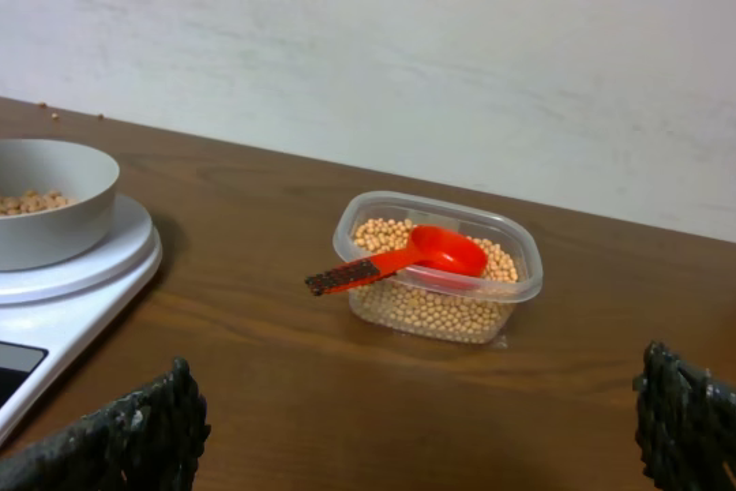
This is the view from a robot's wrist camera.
How far in the gripper's pointing direction does the scale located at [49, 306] lie beyond the fingertips? about 160 millimeters
How far forward until the jaws are level with the bowl located at [27, 240]? about 162 millimeters
Work out how far the gripper fingertips are from the red scoop. about 256 millimeters
how far sideways is the scale from the tool tip 227 millimeters left
Should the TCP slide left or right to align with the bowl located at [27, 240]? left
